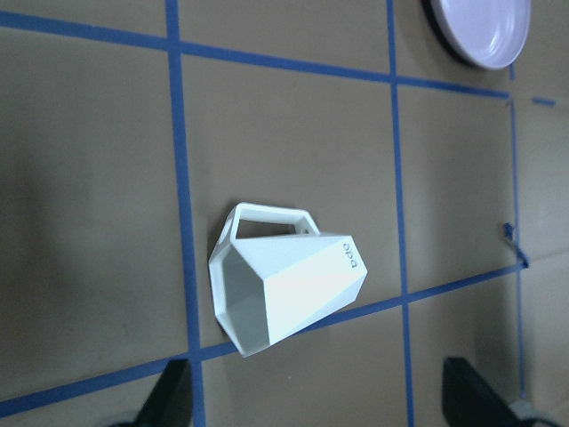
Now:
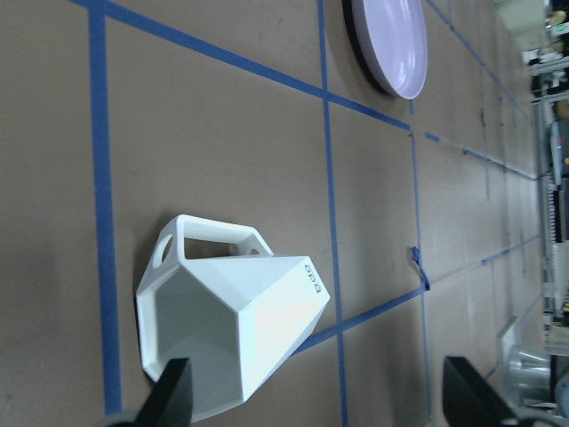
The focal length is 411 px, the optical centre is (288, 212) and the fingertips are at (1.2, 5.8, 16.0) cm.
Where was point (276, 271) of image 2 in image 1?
[312, 249]
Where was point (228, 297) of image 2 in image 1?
[260, 268]
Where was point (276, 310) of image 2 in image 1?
[304, 280]
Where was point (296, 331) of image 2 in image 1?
[326, 298]
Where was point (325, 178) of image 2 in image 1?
[392, 159]
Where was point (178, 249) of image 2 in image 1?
[232, 231]
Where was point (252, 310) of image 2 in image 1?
[278, 279]
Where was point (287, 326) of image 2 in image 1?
[316, 293]
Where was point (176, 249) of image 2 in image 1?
[231, 231]
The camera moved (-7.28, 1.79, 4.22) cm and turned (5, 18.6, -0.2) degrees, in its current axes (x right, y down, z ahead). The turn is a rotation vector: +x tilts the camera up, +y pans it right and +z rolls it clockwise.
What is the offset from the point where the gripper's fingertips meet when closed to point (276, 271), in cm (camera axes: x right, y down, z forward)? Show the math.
Same point in image 1: (312, 249)
Lens distortion: small
Corrected for the turn = (312, 249) rotated by (-5, -18.6, 0.2) degrees = (175, 288)
Parallax in x = 175 - 276 = -101 px
Pixels from centre = 175 - 288 = -113 px
Depth = (focal length * move right - pixels from centre * move ahead) / parallax = (411 * (-7.28) - (-113) * 4.22) / (-101) = (-2992.08 - (-476.86)) / (-101) = -2515.22 / (-101) = 24.9 cm
Right of the camera = (x - centre x) * depth / focal length = (276 - 288) * 24.9 / 411 = -0.7 cm
Down from the camera = (y - centre y) * depth / focal length = (271 - 212) * 24.9 / 411 = 3.6 cm
From the fingertips = (right, down, depth) - fingertips = (-0.7, 3.6, 24.9) - (1.2, 5.8, 16.0) = (-1.9, -2.2, 8.9) cm
Would closing now pinch that exact spot? no
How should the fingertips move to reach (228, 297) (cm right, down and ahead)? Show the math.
Same point in image 1: (260, 268)
Lens distortion: small
Corrected for the turn = (260, 268) rotated by (-5, -18.6, 0.2) degrees = (116, 311)
Parallax in x = 116 - 228 = -112 px
Pixels from centre = 116 - 288 = -172 px
Depth = (focal length * move right - pixels from centre * move ahead) / parallax = (411 * (-7.28) - (-172) * 4.22) / (-112) = (-2992.08 - (-725.84)) / (-112) = -2266.24 / (-112) = 20.2 cm
Right of the camera = (x - centre x) * depth / focal length = (228 - 288) * 20.2 / 411 = -2.9 cm
Down from the camera = (y - centre y) * depth / focal length = (297 - 212) * 20.2 / 411 = 4.2 cm
From the fingertips = (right, down, depth) - fingertips = (-2.9, 4.2, 20.2) - (1.2, 5.8, 16.0) = (-4.1, -1.6, 4.2) cm
Would closing now pinch that exact spot? no
